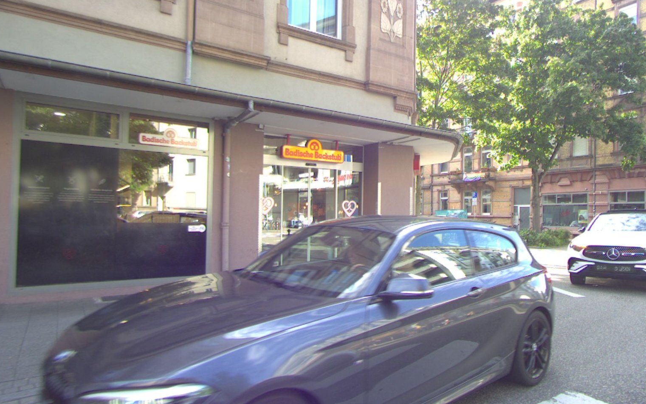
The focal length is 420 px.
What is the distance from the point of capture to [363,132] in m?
9.07

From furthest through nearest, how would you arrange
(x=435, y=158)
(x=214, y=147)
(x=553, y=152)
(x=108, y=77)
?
(x=553, y=152) > (x=435, y=158) > (x=214, y=147) > (x=108, y=77)

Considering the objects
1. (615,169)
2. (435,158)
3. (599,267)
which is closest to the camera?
(599,267)

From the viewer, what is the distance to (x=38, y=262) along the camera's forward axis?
634 centimetres

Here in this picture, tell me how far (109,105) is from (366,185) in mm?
5524

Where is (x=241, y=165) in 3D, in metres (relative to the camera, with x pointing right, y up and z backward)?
(-1.53, 0.65, -7.99)

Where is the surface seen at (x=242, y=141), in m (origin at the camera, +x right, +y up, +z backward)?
(-1.52, 1.11, -8.00)

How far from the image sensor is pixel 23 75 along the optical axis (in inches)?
225

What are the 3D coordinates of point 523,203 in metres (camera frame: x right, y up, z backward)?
(15.12, -0.10, -30.93)

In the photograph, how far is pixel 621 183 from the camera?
25013 millimetres

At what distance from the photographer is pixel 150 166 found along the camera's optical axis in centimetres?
1839

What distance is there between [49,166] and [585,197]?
2966 centimetres

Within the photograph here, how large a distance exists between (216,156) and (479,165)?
29.1 m

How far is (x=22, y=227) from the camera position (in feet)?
20.5

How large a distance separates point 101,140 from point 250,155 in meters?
2.50

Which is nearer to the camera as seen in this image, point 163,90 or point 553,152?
point 163,90

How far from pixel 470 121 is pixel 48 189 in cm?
1601

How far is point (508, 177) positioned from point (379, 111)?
25694 mm

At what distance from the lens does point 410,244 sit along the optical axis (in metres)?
2.87

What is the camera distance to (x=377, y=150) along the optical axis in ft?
32.0

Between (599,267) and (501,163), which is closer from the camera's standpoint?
(599,267)

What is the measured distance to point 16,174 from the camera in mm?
6239

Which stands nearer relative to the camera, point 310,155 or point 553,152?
point 310,155
